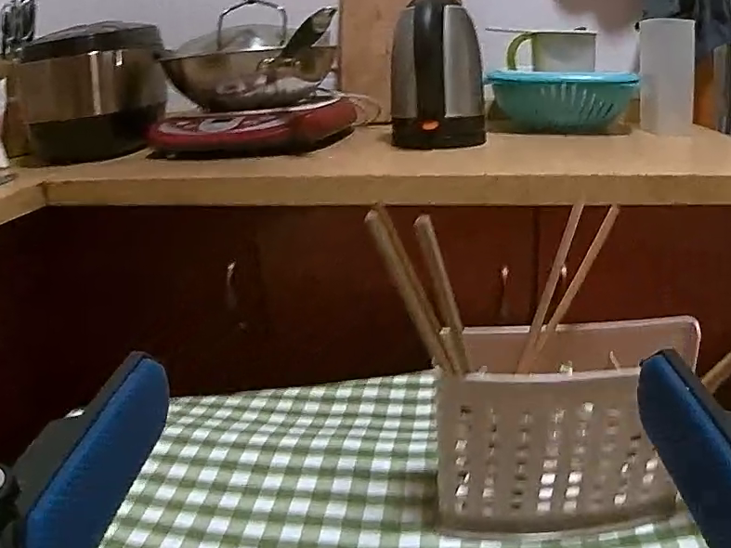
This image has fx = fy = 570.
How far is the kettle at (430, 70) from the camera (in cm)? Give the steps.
Real span ≈ 13.8 cm
Edge pixels: (391, 72), (481, 69)
Span in the image = sqrt((481 - 391)^2 + (72 - 69)^2) = 90 px
Distance from the camera = focal length * real span / span in the image = 570 * 13.8 / 90 = 87.4 cm
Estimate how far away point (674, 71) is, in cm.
93.4
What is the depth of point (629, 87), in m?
0.919
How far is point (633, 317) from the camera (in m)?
0.706
